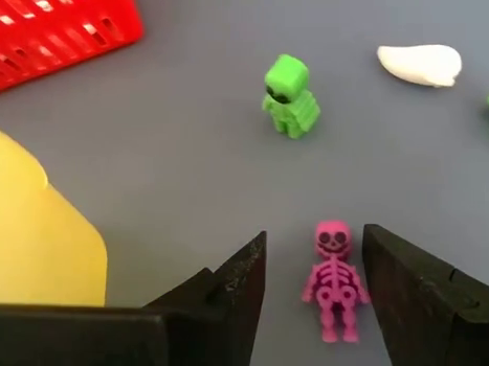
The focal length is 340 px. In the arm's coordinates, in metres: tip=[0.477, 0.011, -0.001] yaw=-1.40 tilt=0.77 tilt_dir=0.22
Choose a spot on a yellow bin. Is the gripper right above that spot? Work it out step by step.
Yellow bin: at (0, 230)
Where the gripper would land: (306, 243)
Error right in the image ≈ -0.062 m
Error up in the image ≈ -0.009 m, ignoring height (the point only appears above the landing spot because of the viewpoint)
Image right, in the arm's axes = (cos(yaw), sin(yaw)) = (cos(-1.40), sin(-1.40)) = (0.170, -0.985)
Image up, in the arm's axes = (-sin(yaw), cos(yaw)) = (0.985, 0.170)
Move = error right × image right + error up × image up = -0.062 × (0.170, -0.985) + (-0.009) × (0.985, 0.170) = (-0.019, 0.060) m
New position = tip + move = (0.477, 0.011) + (-0.019, 0.060) = (0.458, 0.071) m
Distance to move = √((-0.019)² + 0.060²) = 0.063 m
Lined up (within 0.02 m)? 0.063 ≥ 0.02, so no
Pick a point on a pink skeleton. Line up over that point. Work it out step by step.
Pink skeleton: at (334, 280)
Where the gripper would land: (306, 243)
Error right in the image ≈ 0.008 m
Error up in the image ≈ -0.014 m
Image right, in the arm's axes = (cos(yaw), sin(yaw)) = (cos(-1.40), sin(-1.40)) = (0.170, -0.985)
Image up, in the arm's axes = (-sin(yaw), cos(yaw)) = (0.985, 0.170)
Move = error right × image right + error up × image up = 0.008 × (0.170, -0.985) + (-0.014) × (0.985, 0.170) = (-0.012, -0.010) m
New position = tip + move = (0.477, 0.011) + (-0.012, -0.010) = (0.465, 0.001) m
Distance to move = √((-0.012)² + (-0.010)²) = 0.016 m
Lined up before the move (within 0.02 m)? 0.016 < 0.02, so yes
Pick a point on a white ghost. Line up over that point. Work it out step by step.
White ghost: at (418, 65)
Where the gripper would land: (306, 243)
Error right in the image ≈ 0.043 m
Error up in the image ≈ 0.062 m
Image right, in the arm's axes = (cos(yaw), sin(yaw)) = (cos(-1.40), sin(-1.40)) = (0.170, -0.985)
Image up, in the arm's axes = (-sin(yaw), cos(yaw)) = (0.985, 0.170)
Move = error right × image right + error up × image up = 0.043 × (0.170, -0.985) + 0.062 × (0.985, 0.170) = (0.068, -0.032) m
New position = tip + move = (0.477, 0.011) + (0.068, -0.032) = (0.545, -0.021) m
Distance to move = √(0.068² + (-0.032)²) = 0.075 m
Lined up before the move (within 0.02 m)? 0.075 ≥ 0.02, so no
